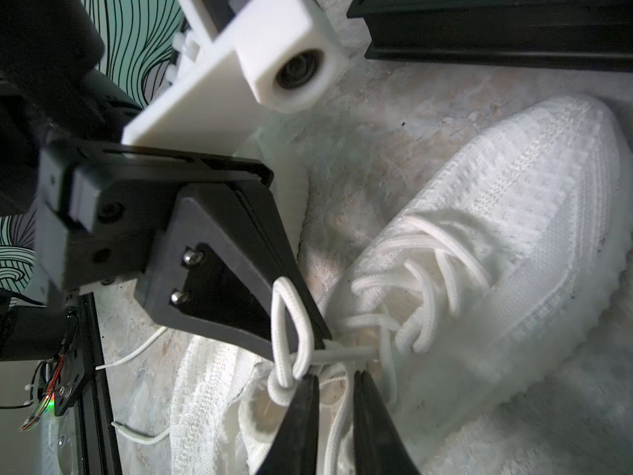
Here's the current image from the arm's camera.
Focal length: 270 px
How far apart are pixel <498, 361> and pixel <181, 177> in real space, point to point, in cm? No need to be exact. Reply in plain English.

As the crow flies, pixel <498, 361> to pixel <181, 177> is 14 centimetres.

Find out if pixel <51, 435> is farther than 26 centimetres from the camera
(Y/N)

Y

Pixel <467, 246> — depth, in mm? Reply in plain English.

Pixel <467, 246> appears at a camera distance of 109 millimetres.

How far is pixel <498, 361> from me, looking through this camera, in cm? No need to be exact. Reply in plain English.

Relative to the camera, pixel <498, 361> sits at a depth of 10 centimetres.

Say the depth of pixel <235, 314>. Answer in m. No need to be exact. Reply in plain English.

Pixel <235, 314> sits 0.12 metres from the camera.

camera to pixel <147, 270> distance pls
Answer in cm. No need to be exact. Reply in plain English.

The camera sees pixel <147, 270> at a depth of 13 centimetres.

